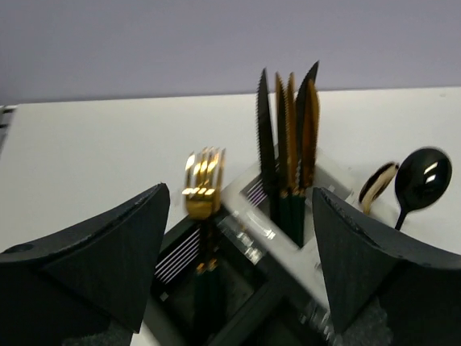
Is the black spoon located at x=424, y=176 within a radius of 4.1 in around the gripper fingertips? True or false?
False
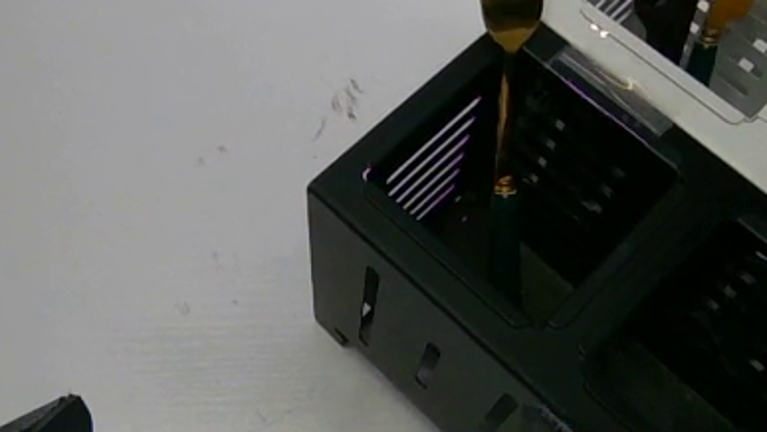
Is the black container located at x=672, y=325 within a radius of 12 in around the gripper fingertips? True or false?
True
